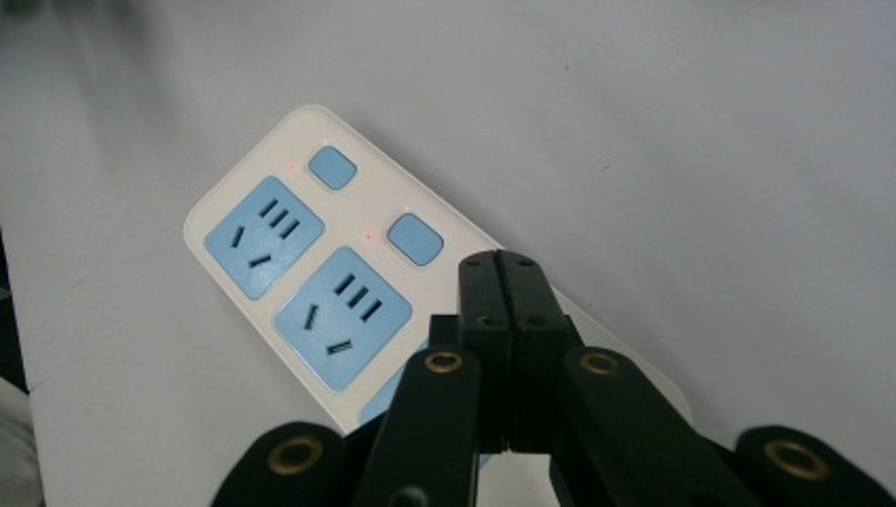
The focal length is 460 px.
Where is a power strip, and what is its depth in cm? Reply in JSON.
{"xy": [328, 241], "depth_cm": 14.9}
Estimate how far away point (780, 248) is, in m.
0.148
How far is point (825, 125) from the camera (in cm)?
15.8
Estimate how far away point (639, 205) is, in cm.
16.2
